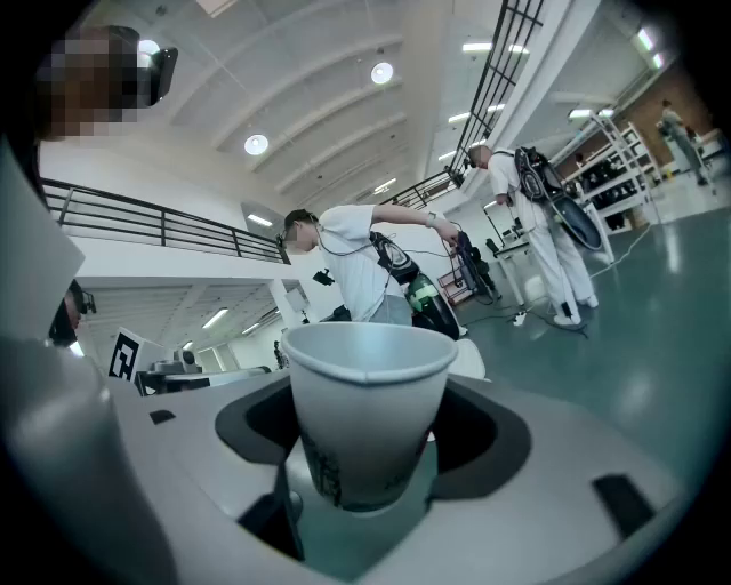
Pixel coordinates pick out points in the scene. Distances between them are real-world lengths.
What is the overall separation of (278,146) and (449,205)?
17.358 feet

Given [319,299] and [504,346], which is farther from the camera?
[319,299]

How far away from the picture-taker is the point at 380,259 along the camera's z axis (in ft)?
2.727

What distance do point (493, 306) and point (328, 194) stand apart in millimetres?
7022

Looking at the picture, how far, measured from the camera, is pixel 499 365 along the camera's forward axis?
110.8 cm

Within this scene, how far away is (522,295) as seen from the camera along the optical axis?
1851 mm

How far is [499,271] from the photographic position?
11.921 ft

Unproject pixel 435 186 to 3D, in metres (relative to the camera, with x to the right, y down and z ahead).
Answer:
(2.202, -3.347, 4.886)

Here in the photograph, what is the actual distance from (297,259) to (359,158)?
4.416 metres

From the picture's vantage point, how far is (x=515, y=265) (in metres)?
3.190

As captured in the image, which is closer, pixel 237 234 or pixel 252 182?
pixel 237 234

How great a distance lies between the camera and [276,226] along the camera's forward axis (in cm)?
583.1

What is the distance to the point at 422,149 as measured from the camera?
16.271ft

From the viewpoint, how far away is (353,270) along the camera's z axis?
814mm

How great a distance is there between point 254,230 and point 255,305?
2.659 meters

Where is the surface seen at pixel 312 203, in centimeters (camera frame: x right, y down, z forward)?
(-233.5, -363.4, 664.7)

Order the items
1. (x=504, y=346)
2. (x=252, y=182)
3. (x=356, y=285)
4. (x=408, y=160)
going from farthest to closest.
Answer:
1. (x=408, y=160)
2. (x=252, y=182)
3. (x=504, y=346)
4. (x=356, y=285)

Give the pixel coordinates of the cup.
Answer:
[367,406]
